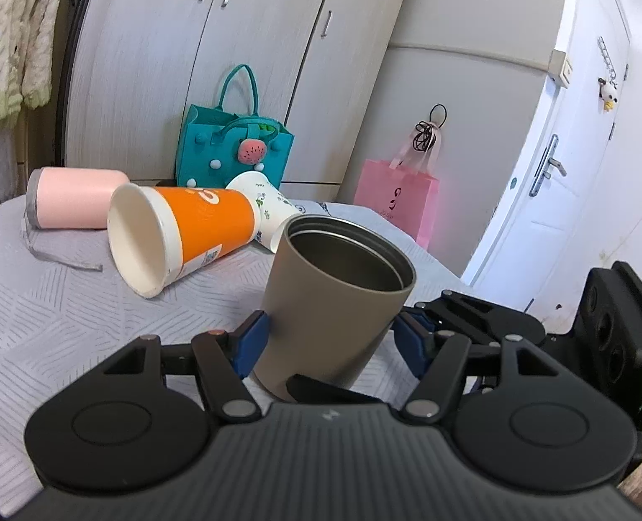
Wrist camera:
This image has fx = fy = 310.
Is the grey-brown metal tumbler at [337, 297] nearer to the point the photo was taken from than the white patterned cup at [265, 208]? Answer: Yes.
From where the camera sits, does the teal bag at [232, 141] lie nearer than the orange paper cup at [178, 233]? Answer: No.
Camera distance of the grey-clothed table at [74, 313]? (Unit: inches) A rough figure will do. Answer: 7 in.
Which is farther away in this picture, the pink tumbler at [74, 198] or point [511, 141]? Answer: Point [511, 141].
i need the depth for point [114, 149]
(Unit: inches) A rough figure will do. Answer: 28 in.
Estimate the true distance between the pink bag at [395, 200] and the grey-clothed table at [74, 313]. (Unit: inches) A rough figure will do. Answer: 38 in.
I want to know how far the pink bag at [395, 200] is from the camera. (Unit: inches) A rough figure will do. Answer: 40 in.
